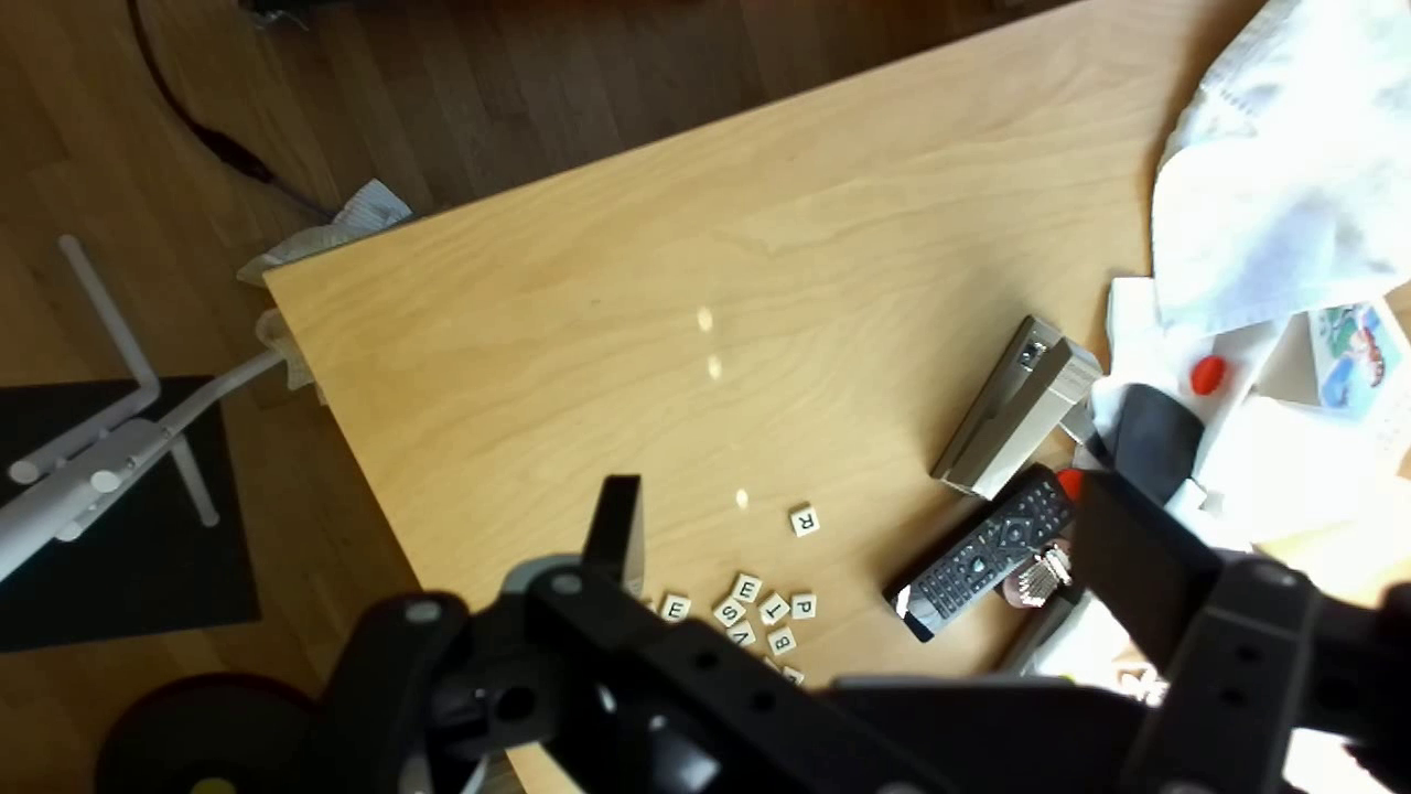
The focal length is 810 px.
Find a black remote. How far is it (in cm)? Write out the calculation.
Location: (981, 551)
Opposite edges: (904, 623), (1059, 489)
Span in pixels = √((1059 − 904)² + (623 − 489)²) = 205 px
Physical span ≈ 15.9 cm
Depth = focal length × physical span / span in pixels = 810 × 15.9 / 205 = 62.8 cm
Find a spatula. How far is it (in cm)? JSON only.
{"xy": [1156, 444], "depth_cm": 67.0}
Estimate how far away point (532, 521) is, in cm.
54.9
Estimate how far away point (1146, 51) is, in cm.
56.3
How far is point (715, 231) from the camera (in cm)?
52.0
